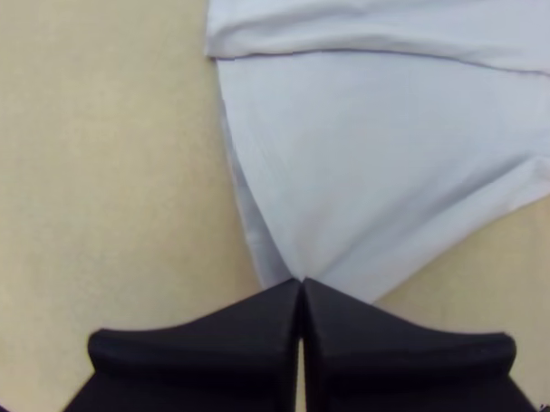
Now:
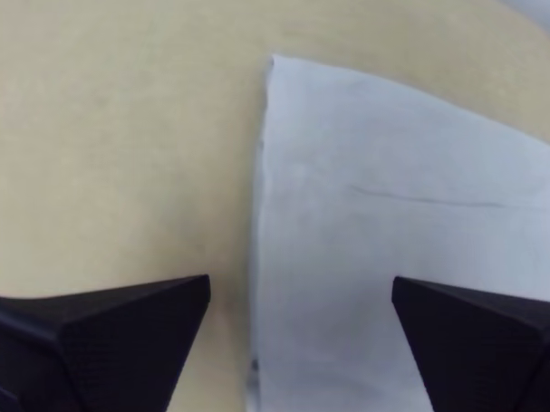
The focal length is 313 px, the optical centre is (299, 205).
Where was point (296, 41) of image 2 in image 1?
out of view
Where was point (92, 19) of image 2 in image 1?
out of view
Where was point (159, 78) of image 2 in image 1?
out of view
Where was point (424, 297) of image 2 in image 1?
on the gripper
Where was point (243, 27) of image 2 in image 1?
out of view
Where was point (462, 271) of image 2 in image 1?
out of view
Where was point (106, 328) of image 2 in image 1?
on the gripper
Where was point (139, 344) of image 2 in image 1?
on the gripper
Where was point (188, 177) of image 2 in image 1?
out of view
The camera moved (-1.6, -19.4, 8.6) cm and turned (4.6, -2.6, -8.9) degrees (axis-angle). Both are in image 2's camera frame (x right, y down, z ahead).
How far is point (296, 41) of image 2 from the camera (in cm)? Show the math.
Same point in image 1: out of view, so can't triangulate
Estimated depth ≈ 15.9 cm
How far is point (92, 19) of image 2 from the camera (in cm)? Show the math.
Same point in image 1: out of view, so can't triangulate
Estimated depth ≈ 13.6 cm
